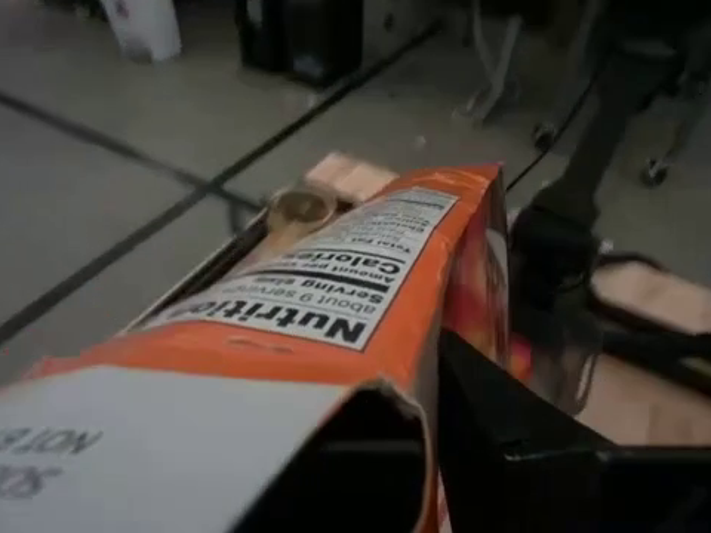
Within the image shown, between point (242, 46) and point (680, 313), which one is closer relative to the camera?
point (680, 313)

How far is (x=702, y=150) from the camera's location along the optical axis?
8.318ft

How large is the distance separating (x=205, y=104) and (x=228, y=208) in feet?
3.27

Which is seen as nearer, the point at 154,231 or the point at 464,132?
the point at 154,231

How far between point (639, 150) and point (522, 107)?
74.2cm

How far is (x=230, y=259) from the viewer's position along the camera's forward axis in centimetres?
63.8

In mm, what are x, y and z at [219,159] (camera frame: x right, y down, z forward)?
(-664, -529, 2419)

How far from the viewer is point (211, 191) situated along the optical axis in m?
2.22

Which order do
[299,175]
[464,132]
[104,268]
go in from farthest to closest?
[464,132] → [299,175] → [104,268]

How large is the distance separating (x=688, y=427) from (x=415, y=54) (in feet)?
11.11

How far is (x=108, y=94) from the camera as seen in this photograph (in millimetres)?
2864

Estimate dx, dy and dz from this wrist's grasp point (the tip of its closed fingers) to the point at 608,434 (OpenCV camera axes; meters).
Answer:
(0.252, 0.160, 0.382)

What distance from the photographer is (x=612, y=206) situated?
7.073 feet

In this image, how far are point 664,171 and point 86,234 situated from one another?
2.65m

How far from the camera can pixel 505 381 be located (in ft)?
0.25

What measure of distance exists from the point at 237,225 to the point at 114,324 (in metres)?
0.62

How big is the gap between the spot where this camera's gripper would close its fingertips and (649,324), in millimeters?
590

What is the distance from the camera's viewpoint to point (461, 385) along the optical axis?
0.08m

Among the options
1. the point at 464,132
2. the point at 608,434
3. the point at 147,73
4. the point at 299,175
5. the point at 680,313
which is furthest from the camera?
the point at 147,73

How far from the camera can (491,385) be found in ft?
0.24

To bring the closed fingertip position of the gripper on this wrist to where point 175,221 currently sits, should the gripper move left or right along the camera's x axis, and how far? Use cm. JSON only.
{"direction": "left", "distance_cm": 76.9}

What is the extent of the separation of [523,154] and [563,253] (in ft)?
7.43

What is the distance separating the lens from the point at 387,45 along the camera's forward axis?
3480 mm

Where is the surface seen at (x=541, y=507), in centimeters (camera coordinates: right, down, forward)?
(1.9, 2.5, 4.7)

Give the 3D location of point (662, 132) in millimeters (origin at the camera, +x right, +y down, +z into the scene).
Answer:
(1783, -780, 2645)

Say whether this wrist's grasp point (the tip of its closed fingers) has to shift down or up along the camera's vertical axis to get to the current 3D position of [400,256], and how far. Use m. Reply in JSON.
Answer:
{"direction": "up", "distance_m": 0.022}

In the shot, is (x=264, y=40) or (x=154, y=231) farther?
(x=264, y=40)
